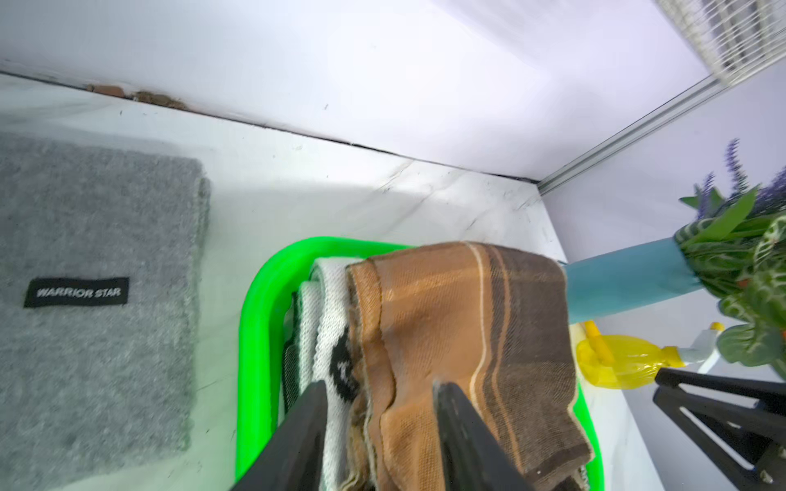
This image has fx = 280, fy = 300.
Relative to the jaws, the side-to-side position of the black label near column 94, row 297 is 19 cm to the left.
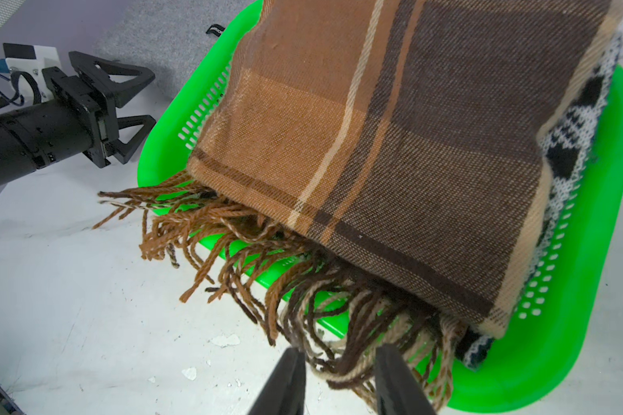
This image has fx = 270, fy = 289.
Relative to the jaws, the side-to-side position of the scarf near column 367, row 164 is 2 cm to the right.
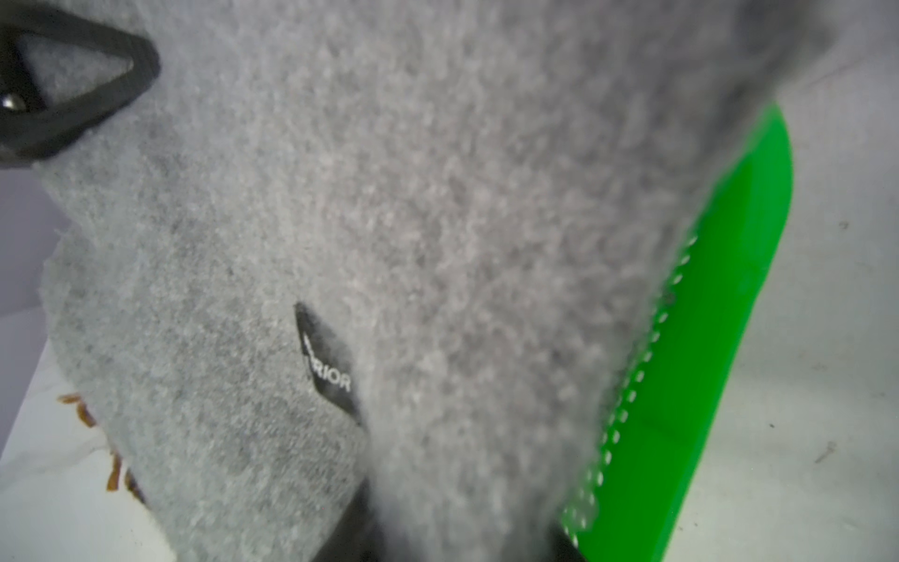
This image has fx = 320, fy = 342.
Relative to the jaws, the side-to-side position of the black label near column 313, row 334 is 4 cm to the left.
